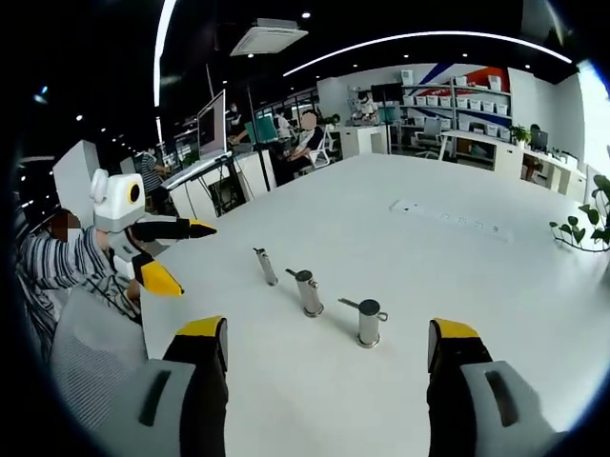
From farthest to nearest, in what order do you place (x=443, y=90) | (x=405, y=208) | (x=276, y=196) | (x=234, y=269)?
1. (x=443, y=90)
2. (x=276, y=196)
3. (x=405, y=208)
4. (x=234, y=269)

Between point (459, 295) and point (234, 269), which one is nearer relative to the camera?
point (459, 295)

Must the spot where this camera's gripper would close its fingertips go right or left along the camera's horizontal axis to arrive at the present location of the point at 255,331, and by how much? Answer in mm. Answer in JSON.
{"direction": "left", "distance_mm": 84}

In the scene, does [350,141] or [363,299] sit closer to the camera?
[363,299]

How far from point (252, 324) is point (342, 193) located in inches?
17.45

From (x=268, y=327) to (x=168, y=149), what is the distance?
4.469 metres

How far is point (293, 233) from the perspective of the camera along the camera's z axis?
42.8 cm

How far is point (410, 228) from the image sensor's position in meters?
0.369

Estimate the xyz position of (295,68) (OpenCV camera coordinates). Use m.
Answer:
(-0.525, -4.058, 3.705)

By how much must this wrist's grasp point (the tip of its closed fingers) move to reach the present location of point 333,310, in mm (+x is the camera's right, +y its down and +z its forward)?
(16, 39, 120)

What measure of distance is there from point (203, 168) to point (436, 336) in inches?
27.34

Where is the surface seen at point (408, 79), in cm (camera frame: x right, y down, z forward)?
(227.4, -382.8, 354.3)

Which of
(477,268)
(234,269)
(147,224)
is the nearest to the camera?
(147,224)

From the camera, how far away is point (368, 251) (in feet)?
1.102

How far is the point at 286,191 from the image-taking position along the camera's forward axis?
67.4 cm

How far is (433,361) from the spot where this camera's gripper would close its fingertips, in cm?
7.5

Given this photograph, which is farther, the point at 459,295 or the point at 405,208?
the point at 405,208

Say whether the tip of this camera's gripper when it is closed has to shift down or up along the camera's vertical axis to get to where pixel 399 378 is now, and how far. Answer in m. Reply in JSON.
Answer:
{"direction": "down", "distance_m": 0.085}

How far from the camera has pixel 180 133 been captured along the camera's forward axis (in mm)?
3385

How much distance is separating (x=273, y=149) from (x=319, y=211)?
6.893 feet

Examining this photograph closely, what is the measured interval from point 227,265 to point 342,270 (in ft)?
0.739

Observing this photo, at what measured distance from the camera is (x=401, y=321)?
0.210 meters

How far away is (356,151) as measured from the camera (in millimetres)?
3147

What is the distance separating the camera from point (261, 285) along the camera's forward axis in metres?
0.307

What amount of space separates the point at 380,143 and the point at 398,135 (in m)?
1.383

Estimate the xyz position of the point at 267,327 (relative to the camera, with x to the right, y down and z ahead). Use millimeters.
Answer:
(-65, 123, 236)

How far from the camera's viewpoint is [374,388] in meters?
0.148
